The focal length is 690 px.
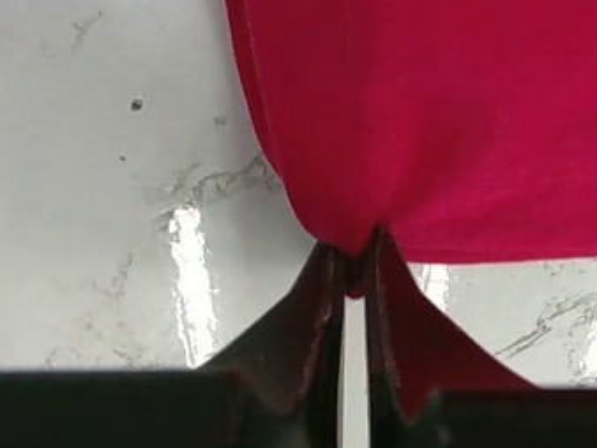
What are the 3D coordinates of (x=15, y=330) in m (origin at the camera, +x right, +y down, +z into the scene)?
(-0.064, 0.024, 0.166)

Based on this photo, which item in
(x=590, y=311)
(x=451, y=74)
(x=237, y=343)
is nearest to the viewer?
(x=237, y=343)

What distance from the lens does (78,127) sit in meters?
0.130

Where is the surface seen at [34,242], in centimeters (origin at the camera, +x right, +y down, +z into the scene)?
(-5.4, 0.3, 14.8)

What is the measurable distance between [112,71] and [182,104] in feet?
0.044

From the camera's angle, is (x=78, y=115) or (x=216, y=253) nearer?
(x=78, y=115)

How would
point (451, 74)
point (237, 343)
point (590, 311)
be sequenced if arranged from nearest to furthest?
point (237, 343) < point (451, 74) < point (590, 311)

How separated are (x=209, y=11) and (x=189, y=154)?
1.17 inches

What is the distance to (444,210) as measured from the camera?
0.459 ft

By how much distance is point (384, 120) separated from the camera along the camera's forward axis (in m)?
0.125

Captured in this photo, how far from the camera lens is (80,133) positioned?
131 millimetres

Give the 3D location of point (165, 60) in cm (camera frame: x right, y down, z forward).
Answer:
(-2.3, -2.9, 12.1)

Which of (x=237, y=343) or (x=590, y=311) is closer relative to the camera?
(x=237, y=343)

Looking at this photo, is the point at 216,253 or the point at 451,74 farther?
the point at 216,253

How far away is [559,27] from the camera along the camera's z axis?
11.6cm

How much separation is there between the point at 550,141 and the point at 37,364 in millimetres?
128

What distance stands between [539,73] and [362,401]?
66 millimetres

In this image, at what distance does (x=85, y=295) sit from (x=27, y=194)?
29 mm

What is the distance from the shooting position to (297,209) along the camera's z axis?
0.140 metres

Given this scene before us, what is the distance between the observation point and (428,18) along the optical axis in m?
0.114

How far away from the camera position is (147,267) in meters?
0.154

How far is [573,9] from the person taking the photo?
0.373ft

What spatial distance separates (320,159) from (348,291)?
3.1 centimetres
